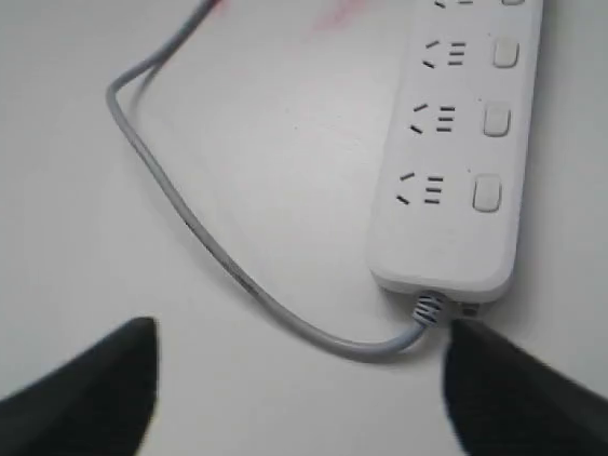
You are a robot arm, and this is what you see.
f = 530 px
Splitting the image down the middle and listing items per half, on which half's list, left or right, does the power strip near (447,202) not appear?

left

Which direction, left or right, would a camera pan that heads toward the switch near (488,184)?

right

